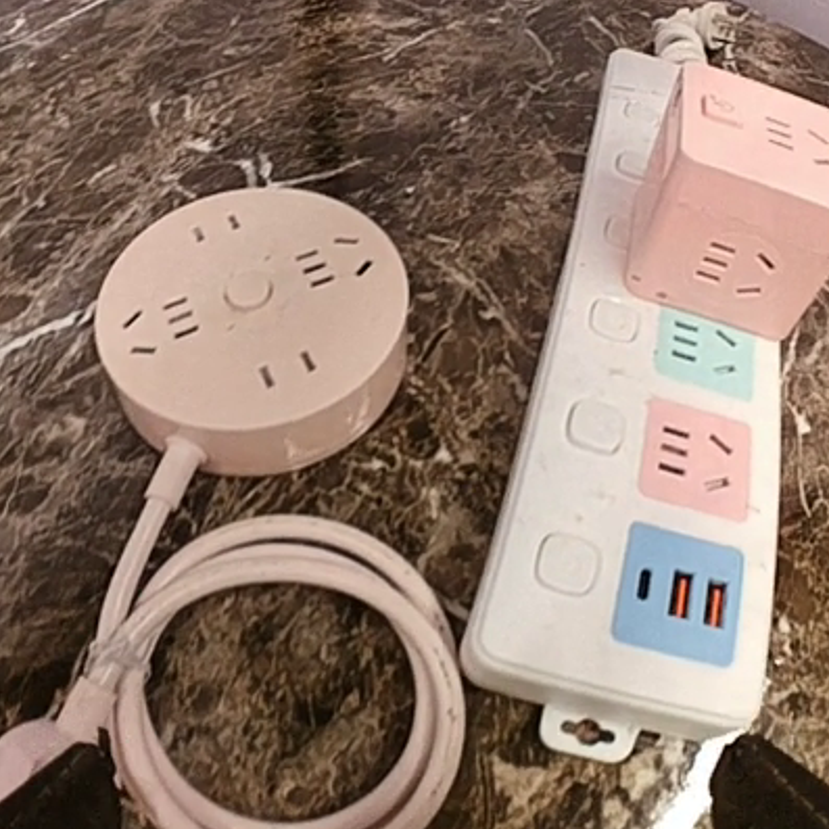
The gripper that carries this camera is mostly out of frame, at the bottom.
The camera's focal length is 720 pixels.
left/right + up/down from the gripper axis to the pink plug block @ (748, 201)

Right 9.1 cm, up 6.8 cm

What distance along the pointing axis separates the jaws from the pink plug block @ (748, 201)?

About 12.4 cm

